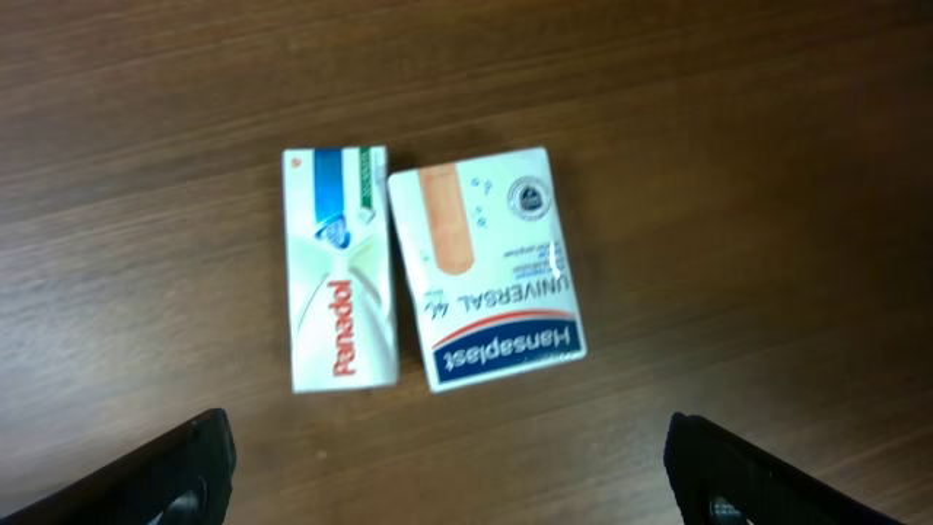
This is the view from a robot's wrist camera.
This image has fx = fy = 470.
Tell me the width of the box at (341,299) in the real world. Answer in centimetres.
Just about 4.9 centimetres.
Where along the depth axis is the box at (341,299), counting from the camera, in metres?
Roughly 0.232 metres from the viewpoint.
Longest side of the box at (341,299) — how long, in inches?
4.7 inches, roughly.
